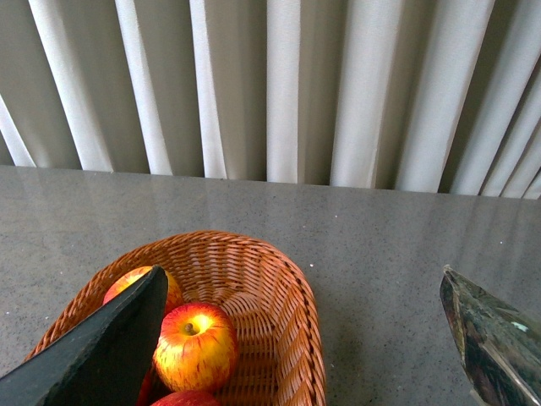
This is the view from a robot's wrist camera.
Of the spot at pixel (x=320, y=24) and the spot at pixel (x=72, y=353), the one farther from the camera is the spot at pixel (x=320, y=24).
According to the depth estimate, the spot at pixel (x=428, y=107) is 576 mm from the camera.
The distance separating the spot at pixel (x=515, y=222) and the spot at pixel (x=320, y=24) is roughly 467 mm.
